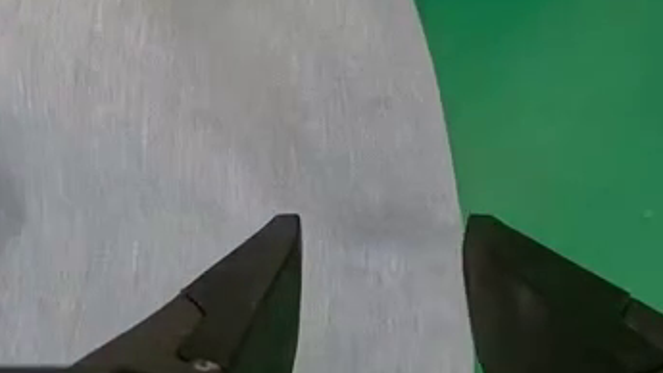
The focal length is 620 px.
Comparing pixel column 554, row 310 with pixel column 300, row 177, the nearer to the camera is pixel column 554, row 310.
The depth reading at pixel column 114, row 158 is 25.1cm.
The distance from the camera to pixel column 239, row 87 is 26.3cm.
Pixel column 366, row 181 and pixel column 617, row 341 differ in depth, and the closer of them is pixel column 617, row 341.
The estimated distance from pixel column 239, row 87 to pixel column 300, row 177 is 4.7cm.
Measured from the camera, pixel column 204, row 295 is 7.4cm away.
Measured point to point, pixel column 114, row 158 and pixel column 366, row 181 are 10.4cm apart.
